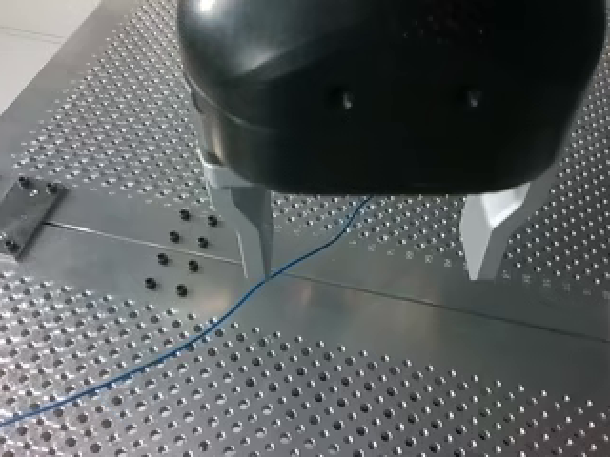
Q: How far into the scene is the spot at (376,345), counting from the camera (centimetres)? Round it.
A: 52
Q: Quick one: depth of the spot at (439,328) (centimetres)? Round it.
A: 53
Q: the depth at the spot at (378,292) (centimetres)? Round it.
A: 56
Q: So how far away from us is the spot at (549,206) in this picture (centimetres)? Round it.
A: 65
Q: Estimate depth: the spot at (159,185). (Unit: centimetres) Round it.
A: 63
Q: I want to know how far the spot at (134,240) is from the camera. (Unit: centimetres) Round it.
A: 58
